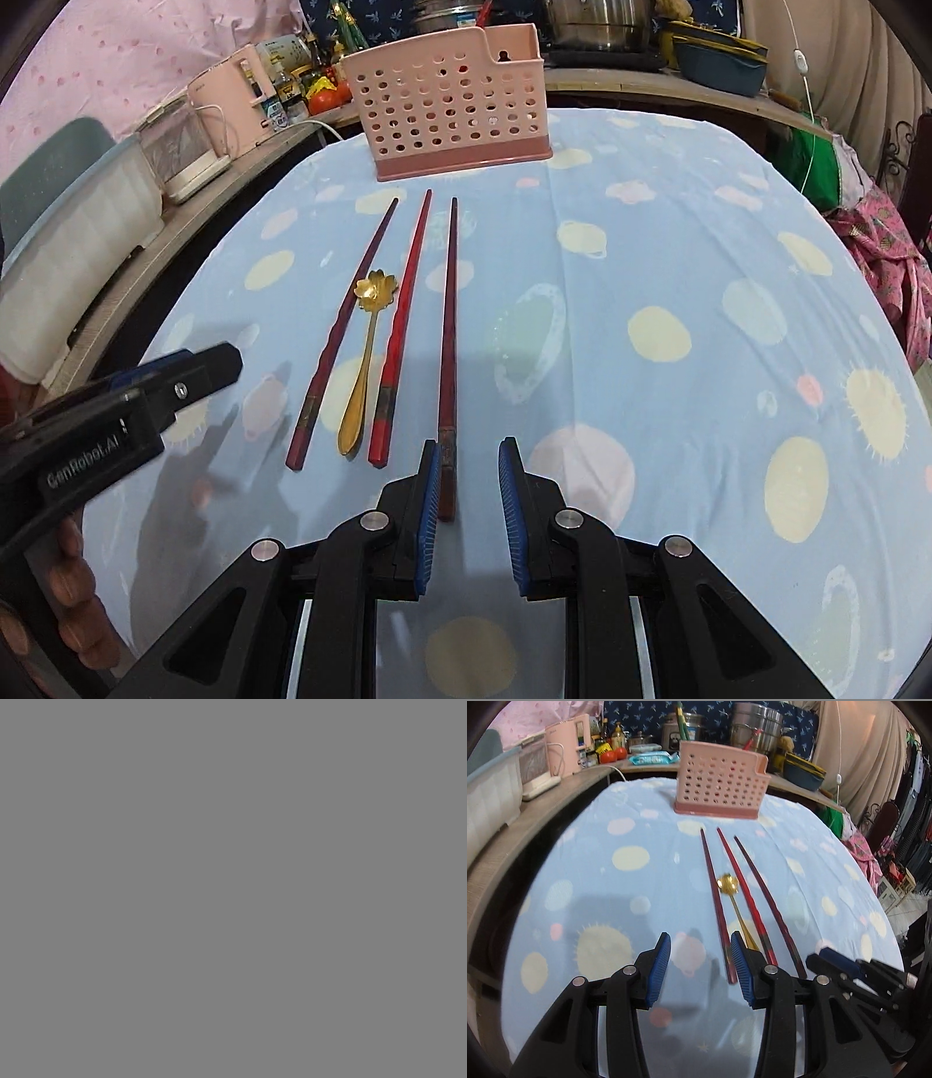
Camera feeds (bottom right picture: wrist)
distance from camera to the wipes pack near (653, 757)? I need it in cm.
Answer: 54.8 cm
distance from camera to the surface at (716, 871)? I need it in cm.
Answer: 23.4 cm
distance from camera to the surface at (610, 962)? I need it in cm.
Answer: 14.2 cm
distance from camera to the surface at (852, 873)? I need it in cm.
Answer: 29.6 cm
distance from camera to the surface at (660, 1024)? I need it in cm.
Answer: 11.5 cm
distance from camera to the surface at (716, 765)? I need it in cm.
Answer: 25.7 cm
